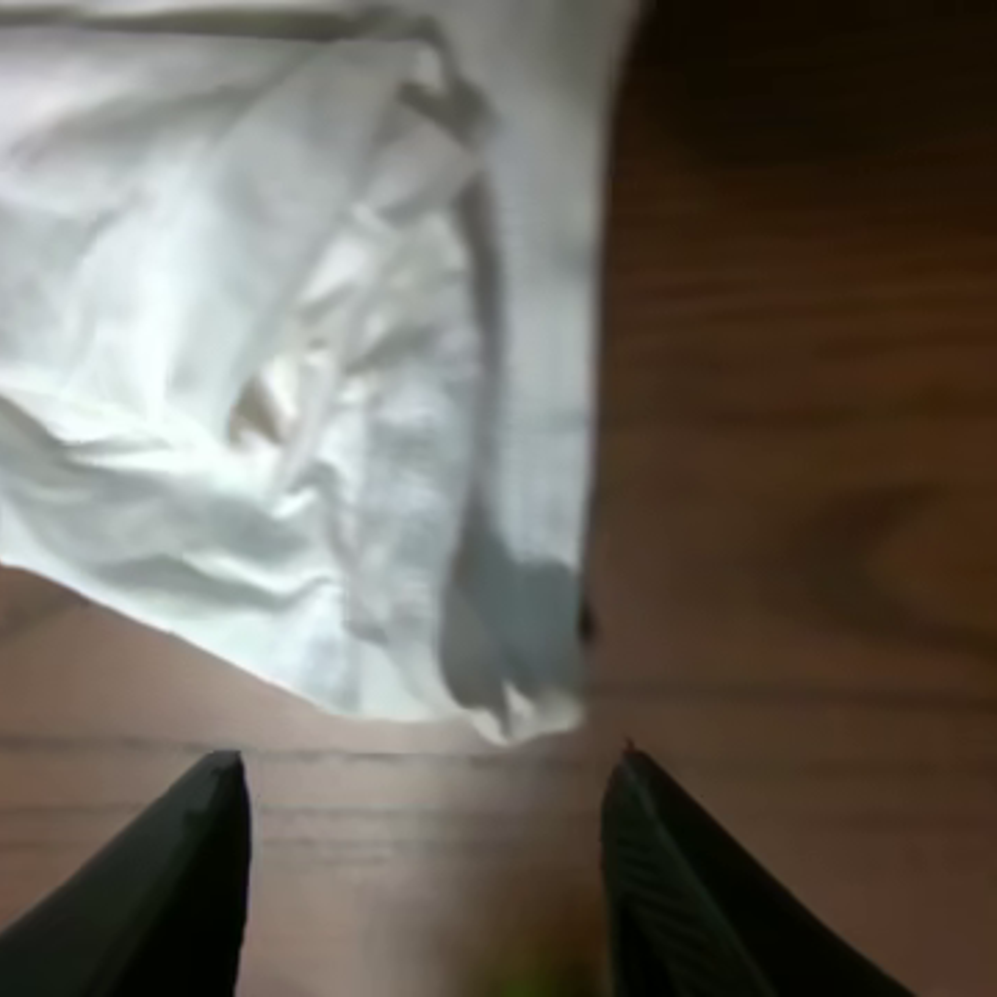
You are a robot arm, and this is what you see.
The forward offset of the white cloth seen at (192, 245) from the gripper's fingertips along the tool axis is 4.0 inches.
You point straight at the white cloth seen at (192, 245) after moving 1.8 inches left and 1.7 inches up.
